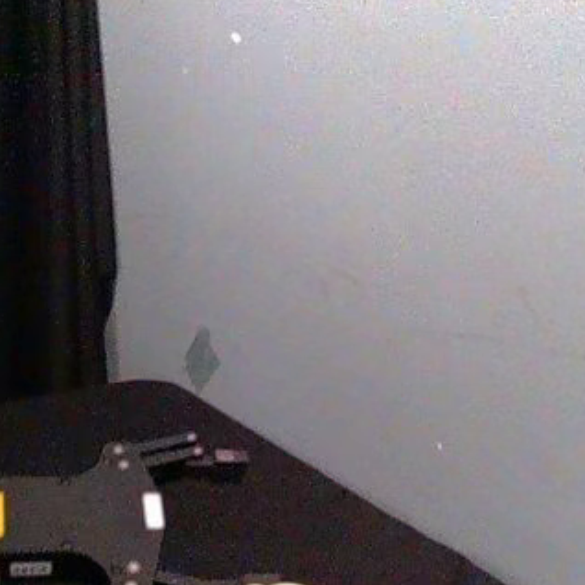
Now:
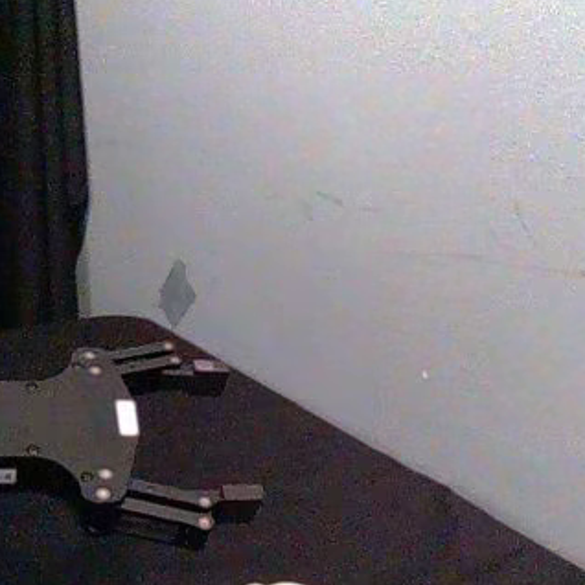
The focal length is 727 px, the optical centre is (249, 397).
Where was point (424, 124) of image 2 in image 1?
[433, 211]
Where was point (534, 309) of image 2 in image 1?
[543, 388]
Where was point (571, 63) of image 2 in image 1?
[569, 161]
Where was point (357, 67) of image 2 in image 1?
[370, 156]
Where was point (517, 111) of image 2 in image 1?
[521, 202]
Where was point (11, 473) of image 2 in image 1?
[47, 566]
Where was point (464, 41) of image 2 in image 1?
[469, 137]
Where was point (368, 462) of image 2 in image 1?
[388, 531]
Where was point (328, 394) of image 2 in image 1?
[348, 462]
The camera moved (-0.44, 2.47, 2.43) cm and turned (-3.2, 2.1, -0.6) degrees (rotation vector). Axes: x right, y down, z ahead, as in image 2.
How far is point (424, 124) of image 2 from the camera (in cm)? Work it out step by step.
In image 1: (433, 211)
Lens distortion: small
With the camera's turn undone = (433, 211) rotated by (3.2, -2.1, 0.6) degrees = (410, 171)
Shift in y = 171 - 124 = 47 px
Pixels from centre = 171 - 397 = -226 px
Depth = (focal length * move down - pixels from centre * move ahead) / shift = (727 * 2.47 - (-226) * 2.43) / 47 = (1795.69 - (-549.18)) / 47 = 2344.87 / 47 = 49.9 cm
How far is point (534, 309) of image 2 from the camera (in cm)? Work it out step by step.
In image 1: (543, 388)
Lens distortion: small
With the camera's turn undone = (543, 388) rotated by (3.2, -2.1, 0.6) degrees = (513, 351)
Shift in y = 351 - 309 = 42 px
Pixels from centre = 351 - 397 = -46 px
Depth = (focal length * move down - pixels from centre * move ahead) / shift = (727 * 2.47 - (-46) * 2.43) / 42 = (1795.69 - (-111.78)) / 42 = 1907.47 / 42 = 45.4 cm
